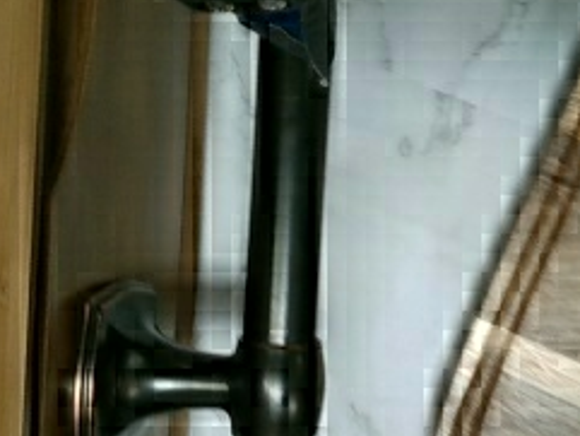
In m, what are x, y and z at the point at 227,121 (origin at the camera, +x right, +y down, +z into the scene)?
(-0.024, -0.037, 0.293)

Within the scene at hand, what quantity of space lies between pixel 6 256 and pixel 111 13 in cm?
7.6

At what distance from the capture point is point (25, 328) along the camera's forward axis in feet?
0.574

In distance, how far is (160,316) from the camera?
0.252 m

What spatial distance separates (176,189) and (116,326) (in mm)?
75

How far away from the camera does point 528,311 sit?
10.18 inches

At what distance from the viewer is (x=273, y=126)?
207 mm

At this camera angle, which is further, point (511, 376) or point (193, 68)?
point (193, 68)

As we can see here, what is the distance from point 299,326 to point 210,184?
103mm

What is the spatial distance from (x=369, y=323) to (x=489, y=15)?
12.6 centimetres

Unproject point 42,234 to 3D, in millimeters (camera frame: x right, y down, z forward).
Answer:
(-57, 4, 180)

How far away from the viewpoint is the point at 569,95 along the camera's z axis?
260 millimetres

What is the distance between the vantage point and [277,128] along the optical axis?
0.207 metres

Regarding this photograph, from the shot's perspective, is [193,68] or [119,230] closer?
[119,230]

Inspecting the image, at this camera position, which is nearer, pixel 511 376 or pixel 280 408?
pixel 280 408

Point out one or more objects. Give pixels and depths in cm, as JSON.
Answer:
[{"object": "long black bar handle", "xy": [282, 244], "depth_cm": 20.6}]

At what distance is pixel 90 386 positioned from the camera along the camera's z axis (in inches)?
7.79

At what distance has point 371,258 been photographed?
0.284 metres
